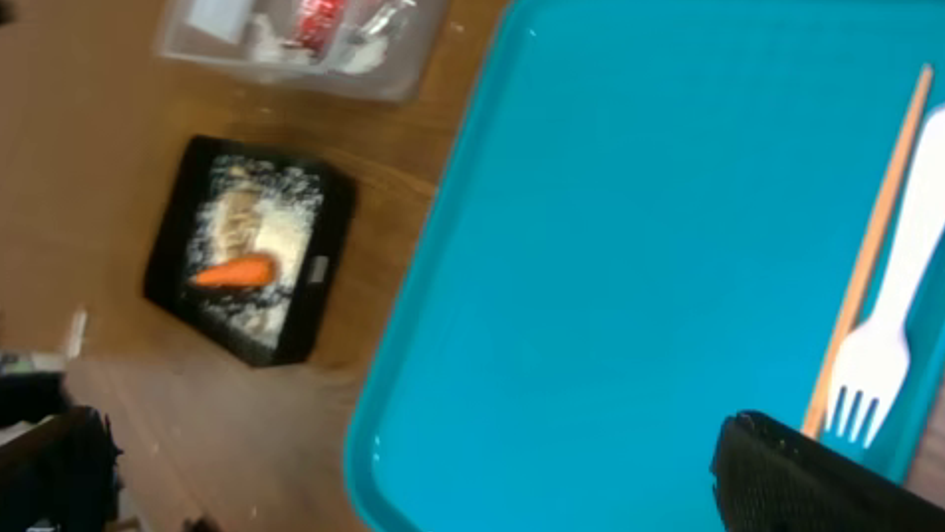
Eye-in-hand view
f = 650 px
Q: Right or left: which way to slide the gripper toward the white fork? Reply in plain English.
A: Should be right.
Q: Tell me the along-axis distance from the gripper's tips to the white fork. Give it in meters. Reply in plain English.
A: 0.161 metres in the pointing direction.
